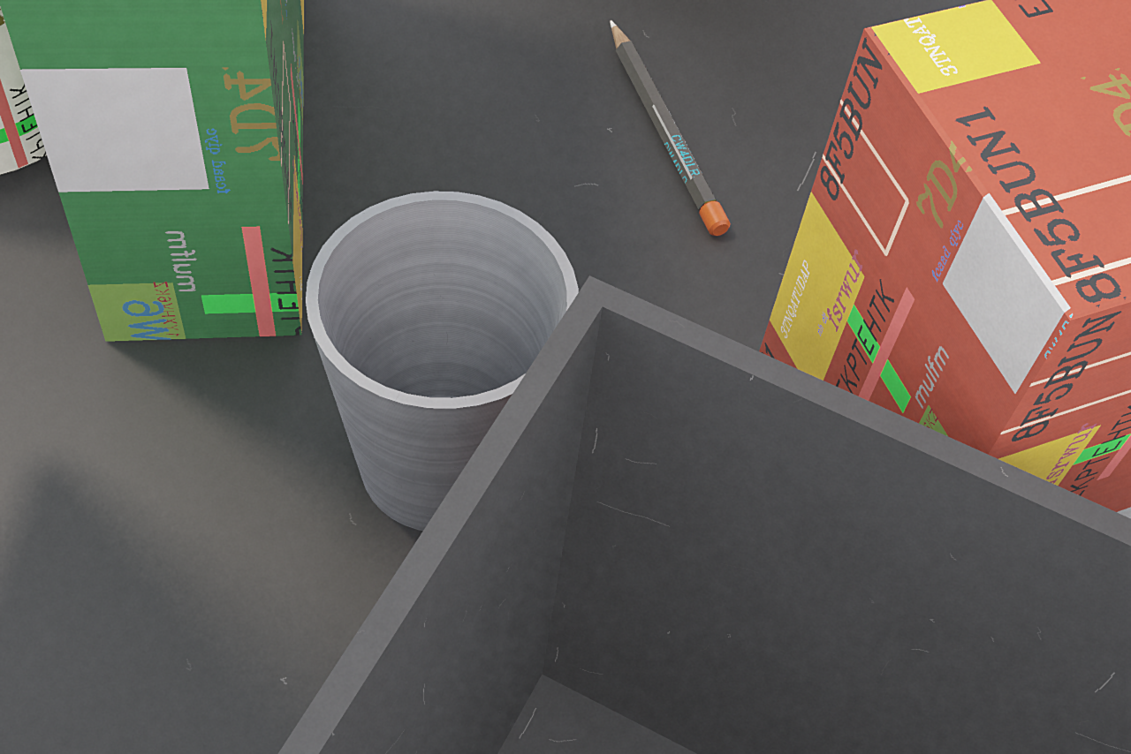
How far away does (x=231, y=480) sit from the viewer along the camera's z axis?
0.427 metres

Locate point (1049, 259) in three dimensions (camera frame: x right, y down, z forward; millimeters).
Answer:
(77, -19, 232)

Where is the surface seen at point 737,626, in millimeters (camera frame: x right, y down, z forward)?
(38, 55, 325)

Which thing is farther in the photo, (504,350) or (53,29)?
(504,350)

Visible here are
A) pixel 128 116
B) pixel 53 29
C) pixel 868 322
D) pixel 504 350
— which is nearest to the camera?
pixel 868 322

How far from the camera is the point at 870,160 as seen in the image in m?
0.270

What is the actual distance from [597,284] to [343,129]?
0.879ft

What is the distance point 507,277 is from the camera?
1.314 ft

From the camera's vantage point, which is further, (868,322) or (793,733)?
(793,733)

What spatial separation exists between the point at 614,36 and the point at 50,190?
20.6 cm

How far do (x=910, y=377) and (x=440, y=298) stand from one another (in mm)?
170

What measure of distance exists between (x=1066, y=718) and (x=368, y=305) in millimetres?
209

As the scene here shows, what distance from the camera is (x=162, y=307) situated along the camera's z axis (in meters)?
0.439

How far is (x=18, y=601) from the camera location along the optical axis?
40.1cm

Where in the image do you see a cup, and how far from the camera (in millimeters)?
(431,334), 424 millimeters

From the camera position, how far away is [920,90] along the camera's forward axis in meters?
0.251

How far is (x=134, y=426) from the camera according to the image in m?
0.435

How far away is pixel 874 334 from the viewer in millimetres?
287
